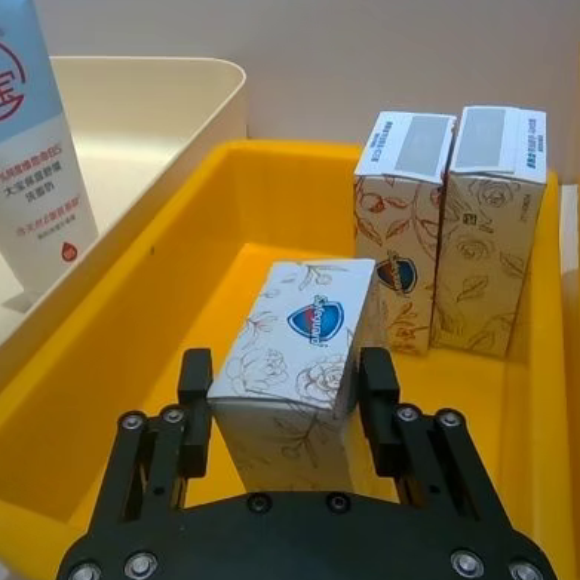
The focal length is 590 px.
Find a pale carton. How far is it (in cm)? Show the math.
Pixel: (281, 399)
Endpoints: (218, 375), (355, 375)
Span in pixels = 355 - 218 = 137 px
Real span: about 3.8 cm
Depth = focal length * real span / span in pixels = 590 * 3.8 / 137 = 16.4 cm
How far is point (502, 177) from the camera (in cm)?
22.0
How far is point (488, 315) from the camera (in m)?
0.260
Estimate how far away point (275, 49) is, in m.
0.421
